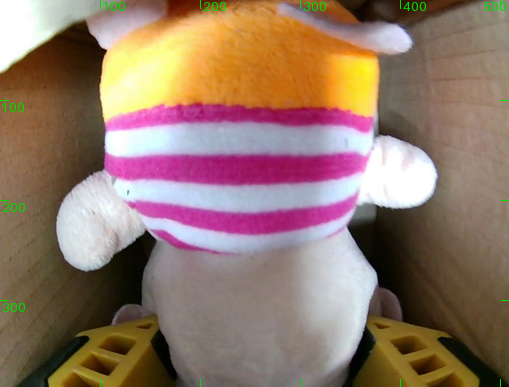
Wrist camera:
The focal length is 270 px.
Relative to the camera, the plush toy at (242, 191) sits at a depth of six centimetres.
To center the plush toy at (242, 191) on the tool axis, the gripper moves one centimetre left and six centimetres up.
